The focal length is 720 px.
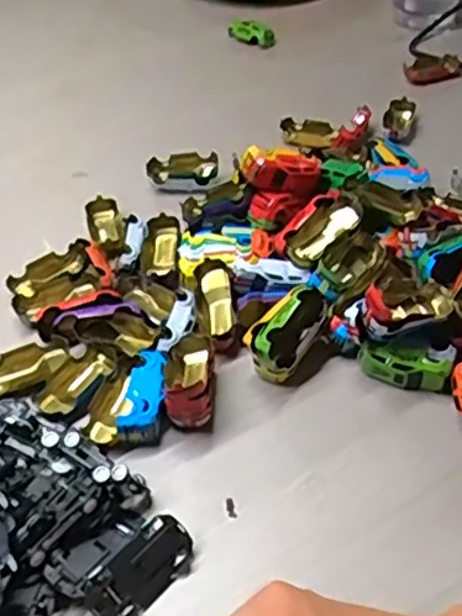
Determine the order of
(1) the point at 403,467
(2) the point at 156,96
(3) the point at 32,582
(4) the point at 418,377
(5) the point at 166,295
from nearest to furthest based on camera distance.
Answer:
(3) the point at 32,582, (1) the point at 403,467, (4) the point at 418,377, (5) the point at 166,295, (2) the point at 156,96

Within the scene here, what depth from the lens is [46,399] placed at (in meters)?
0.494

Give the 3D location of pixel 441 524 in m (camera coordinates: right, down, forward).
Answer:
(0.124, 0.127, 0.415)

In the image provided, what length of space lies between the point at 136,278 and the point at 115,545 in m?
0.223

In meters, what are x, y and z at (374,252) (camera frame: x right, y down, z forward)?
(0.113, -0.043, 0.563)

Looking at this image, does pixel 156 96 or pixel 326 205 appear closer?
pixel 326 205

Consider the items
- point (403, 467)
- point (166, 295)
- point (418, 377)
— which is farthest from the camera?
point (166, 295)

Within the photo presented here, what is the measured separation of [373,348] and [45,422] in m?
0.222

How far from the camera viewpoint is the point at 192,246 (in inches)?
22.58

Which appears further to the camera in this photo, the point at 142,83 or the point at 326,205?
the point at 142,83

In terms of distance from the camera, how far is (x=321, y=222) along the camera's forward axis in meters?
0.568

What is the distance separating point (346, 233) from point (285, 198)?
2.46 inches

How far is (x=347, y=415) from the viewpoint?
1.547ft

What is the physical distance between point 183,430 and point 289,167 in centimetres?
23.4

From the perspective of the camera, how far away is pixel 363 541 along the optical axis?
0.412m

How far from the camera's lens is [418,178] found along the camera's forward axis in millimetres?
622

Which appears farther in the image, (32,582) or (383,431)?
(383,431)

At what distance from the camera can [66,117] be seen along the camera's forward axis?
812mm

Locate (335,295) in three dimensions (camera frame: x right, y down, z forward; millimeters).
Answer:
(77, -9, 527)

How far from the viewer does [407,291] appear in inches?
19.44

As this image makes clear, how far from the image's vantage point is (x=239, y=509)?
432 millimetres

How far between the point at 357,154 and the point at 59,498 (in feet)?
1.349

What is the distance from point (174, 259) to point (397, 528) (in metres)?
0.274
